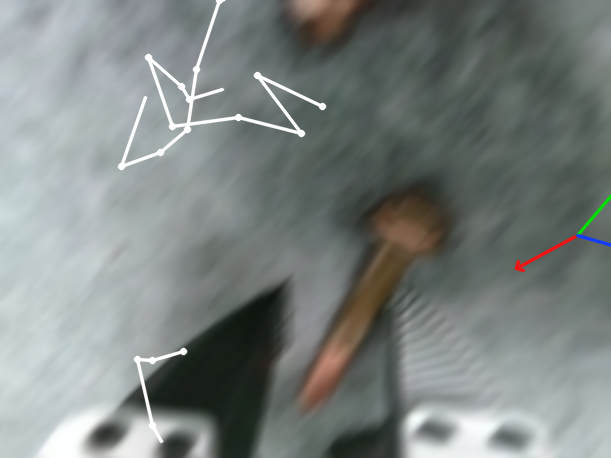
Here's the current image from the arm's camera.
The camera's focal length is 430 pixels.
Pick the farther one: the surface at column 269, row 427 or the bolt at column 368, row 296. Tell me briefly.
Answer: That's the surface at column 269, row 427.
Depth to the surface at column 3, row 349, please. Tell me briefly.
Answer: It's roughly 14.2 centimetres from the lens.
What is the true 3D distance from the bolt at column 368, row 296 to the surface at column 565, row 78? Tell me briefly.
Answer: roughly 7.0 centimetres
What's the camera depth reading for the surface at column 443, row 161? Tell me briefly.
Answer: Roughly 10.6 centimetres.
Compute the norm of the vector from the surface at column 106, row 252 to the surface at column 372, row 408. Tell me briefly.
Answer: ~9.6 centimetres
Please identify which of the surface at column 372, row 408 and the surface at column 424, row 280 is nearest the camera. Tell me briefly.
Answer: That's the surface at column 424, row 280.
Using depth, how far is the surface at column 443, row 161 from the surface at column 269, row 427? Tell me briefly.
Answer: ~10.5 centimetres
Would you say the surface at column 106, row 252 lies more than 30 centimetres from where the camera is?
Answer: No
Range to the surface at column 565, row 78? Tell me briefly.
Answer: It's roughly 9.7 centimetres from the lens.
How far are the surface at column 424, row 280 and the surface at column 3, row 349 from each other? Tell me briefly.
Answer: Just about 13.7 centimetres.
